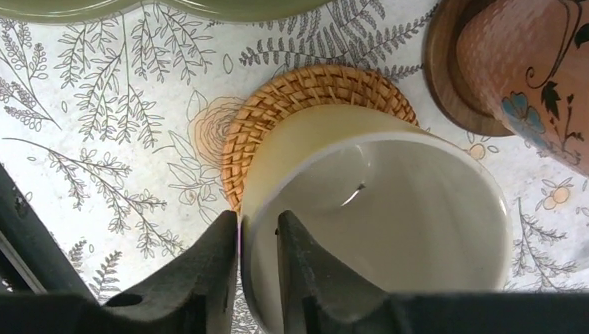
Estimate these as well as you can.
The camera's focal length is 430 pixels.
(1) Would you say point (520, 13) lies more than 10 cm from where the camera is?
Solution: yes
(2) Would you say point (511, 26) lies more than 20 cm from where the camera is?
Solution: no
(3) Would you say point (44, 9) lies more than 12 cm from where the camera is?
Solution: yes
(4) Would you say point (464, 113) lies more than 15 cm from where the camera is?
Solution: yes
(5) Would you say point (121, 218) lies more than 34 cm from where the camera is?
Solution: no
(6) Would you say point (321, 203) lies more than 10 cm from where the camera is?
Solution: yes
